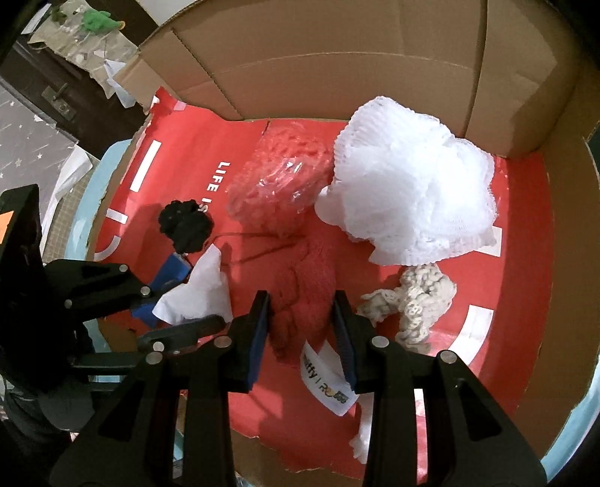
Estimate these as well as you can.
Depth estimate for the red fuzzy cloth at <303, 296>, please. Reply in plain English.
The distance from the camera to the red fuzzy cloth at <303, 296> is 10.1 centimeters.
Depth of the red knobbly sponge at <281, 180> from the viewer? Reply in plain English.
The camera sees the red knobbly sponge at <281, 180> at a depth of 11.6 centimeters.
Work out how far the cardboard box at <337, 67> is from the camera's viewpoint. Reply in plain English.
The z-distance from the camera to the cardboard box at <337, 67> is 12.2 centimeters.
Looking at this photo, what's the depth of the point at <311, 433>? Reply in plain English.
Relative to the camera, the point at <311, 433> sits at a depth of 10.9 centimeters.
I'm wondering how far the cardboard box at <337, 67> is from the white tag at <326, 378>. Reply in plain English.
Measured in 3D, the distance from the white tag at <326, 378> to the cardboard box at <337, 67> is 17.5 centimeters.
